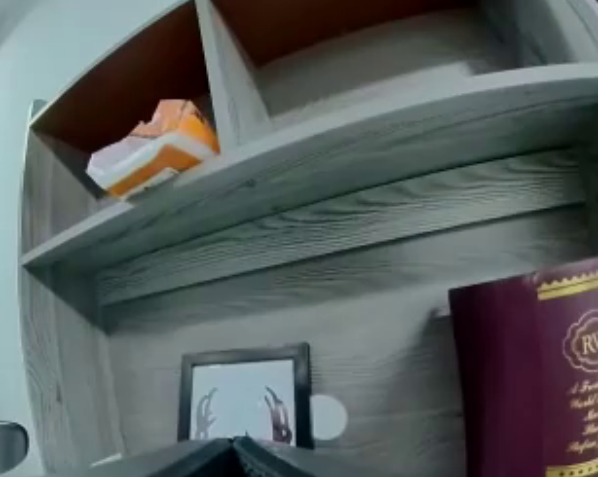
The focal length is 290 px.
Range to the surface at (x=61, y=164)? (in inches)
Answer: ~14.1 in
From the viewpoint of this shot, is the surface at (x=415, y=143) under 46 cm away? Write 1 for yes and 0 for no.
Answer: 1
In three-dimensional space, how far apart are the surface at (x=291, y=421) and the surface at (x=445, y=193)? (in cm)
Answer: ~25.6 cm
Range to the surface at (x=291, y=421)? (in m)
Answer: ~0.243 m
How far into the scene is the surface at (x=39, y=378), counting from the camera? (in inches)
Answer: ~9.3 in
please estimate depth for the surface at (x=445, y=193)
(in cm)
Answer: ~27.3 cm
